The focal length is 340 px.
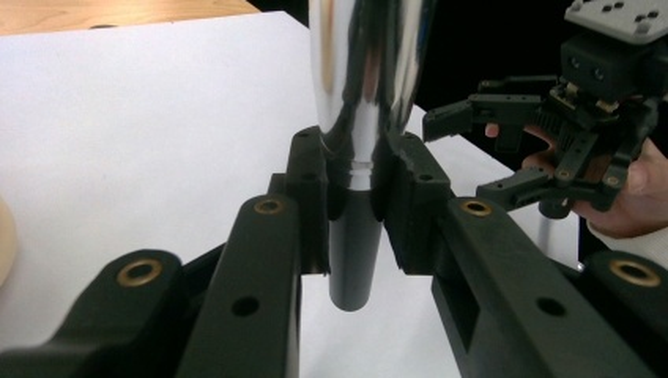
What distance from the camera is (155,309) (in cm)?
5.3

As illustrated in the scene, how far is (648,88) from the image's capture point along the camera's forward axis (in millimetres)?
197

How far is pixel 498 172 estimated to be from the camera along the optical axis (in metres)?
0.420

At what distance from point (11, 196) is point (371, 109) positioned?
218 millimetres

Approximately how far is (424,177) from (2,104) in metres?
0.285

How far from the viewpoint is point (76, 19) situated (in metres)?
0.353

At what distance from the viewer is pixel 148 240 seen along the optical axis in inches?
7.93

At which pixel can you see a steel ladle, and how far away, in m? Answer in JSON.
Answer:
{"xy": [363, 118], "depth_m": 0.080}

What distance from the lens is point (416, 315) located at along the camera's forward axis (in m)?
0.238

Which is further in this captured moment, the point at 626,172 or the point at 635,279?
the point at 626,172

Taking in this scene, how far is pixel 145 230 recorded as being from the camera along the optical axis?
8.05 inches

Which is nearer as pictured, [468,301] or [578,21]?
[468,301]

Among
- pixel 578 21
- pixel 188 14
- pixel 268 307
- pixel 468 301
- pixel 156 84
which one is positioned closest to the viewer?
pixel 268 307

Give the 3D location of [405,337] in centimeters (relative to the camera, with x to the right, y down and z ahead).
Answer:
(4.7, 9.7, 22.3)

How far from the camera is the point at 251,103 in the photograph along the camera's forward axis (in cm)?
33.2

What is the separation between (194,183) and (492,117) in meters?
0.225

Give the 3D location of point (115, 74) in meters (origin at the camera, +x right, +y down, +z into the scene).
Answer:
(-0.185, -0.097, 0.287)

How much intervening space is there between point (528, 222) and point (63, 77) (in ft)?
1.467
